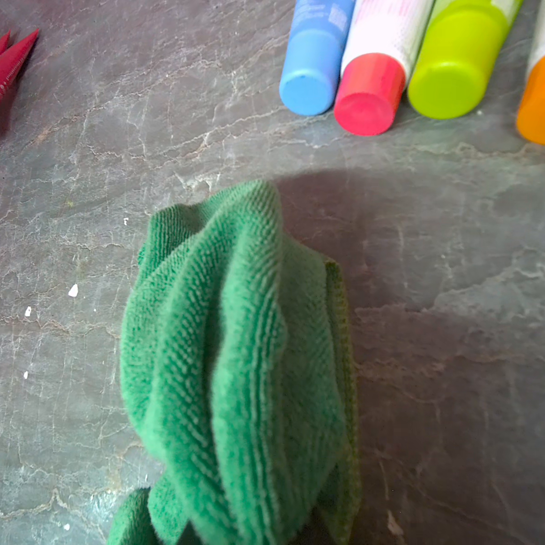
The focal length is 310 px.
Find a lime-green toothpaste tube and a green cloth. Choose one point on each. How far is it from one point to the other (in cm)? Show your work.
Lime-green toothpaste tube: at (470, 25), depth ≈ 11.8 cm
Green cloth: at (240, 438), depth ≈ 6.0 cm
Offset across the image ≈ 14.6 cm
Depth offset = 11.8 − 6.0 = 5.8 cm
Total distance = √(offset across the image² + depth offset²) = √(14.6² + 5.8²) = 15.7 cm
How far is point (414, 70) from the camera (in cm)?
13.1
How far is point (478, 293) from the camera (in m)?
0.119
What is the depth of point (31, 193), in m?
0.272
